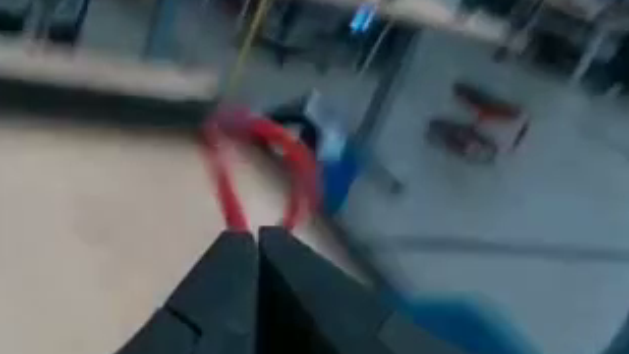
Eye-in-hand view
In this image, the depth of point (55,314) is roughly 0.36m.
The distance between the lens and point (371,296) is 0.08m.
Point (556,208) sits 3.29m from the camera.
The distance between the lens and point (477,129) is 3.63m.
